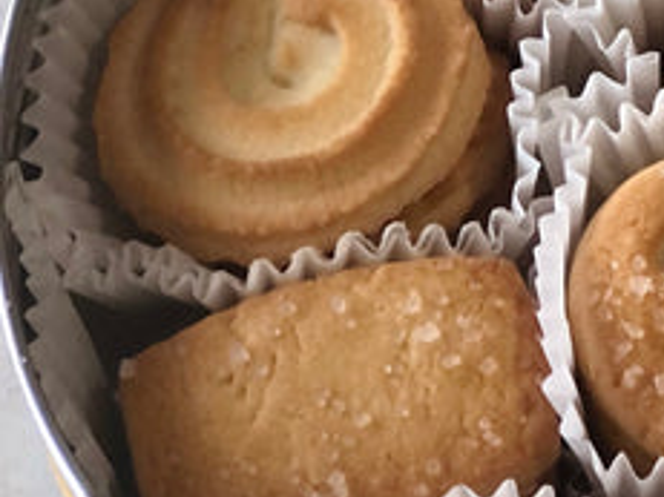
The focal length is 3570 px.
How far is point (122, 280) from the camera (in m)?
0.420
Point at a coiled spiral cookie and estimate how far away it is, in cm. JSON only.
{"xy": [297, 101], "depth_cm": 42.8}
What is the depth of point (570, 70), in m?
0.444
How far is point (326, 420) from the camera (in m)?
0.403
